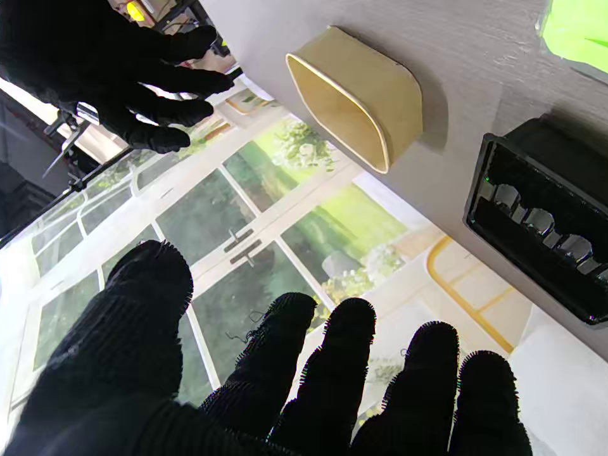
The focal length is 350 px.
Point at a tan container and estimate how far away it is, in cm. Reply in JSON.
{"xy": [358, 89], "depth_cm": 32.1}
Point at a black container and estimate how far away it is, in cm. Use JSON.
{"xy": [603, 239], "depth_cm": 22.5}
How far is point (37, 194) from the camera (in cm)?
410.8
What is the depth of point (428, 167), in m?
0.435
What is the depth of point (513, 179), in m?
0.257
